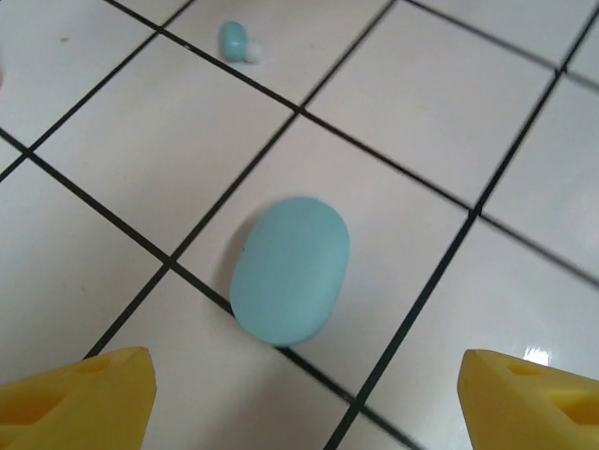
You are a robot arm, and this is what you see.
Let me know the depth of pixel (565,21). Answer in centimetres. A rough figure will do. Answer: 22cm
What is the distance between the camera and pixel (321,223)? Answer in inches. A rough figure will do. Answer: 6in
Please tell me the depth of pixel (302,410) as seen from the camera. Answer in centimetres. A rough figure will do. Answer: 16cm
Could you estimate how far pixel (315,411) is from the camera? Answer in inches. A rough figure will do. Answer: 6in
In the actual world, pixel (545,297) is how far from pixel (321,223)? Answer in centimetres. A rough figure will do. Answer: 10cm
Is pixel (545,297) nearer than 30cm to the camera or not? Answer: Yep
